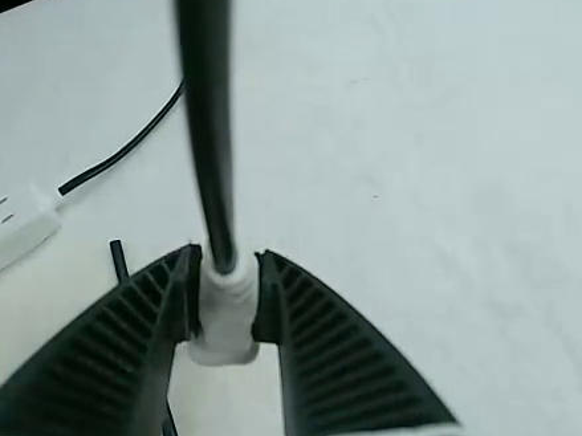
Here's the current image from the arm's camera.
Depth comparison between the spot at pixel (157, 269) and the spot at pixel (397, 192): which is farther?
the spot at pixel (397, 192)
Camera-to-spot at pixel (272, 383) range (centimeters)? Roughly is fine.
24 centimetres
I need to know which of the spot at pixel (159, 118) and the spot at pixel (491, 306) is farther from the camera.
the spot at pixel (159, 118)
Based on this photo, what's the distance between the spot at pixel (272, 383) and the spot at pixel (159, 118) (centimeters)? Roughly is fine.
15 centimetres
I'd like the distance from the camera to the spot at pixel (247, 65). (in centimeters) Roughly is fine.
32 centimetres
need distance the spot at pixel (157, 269) to the spot at pixel (247, 65)
(in centimeters) Roughly is fine.
22 centimetres
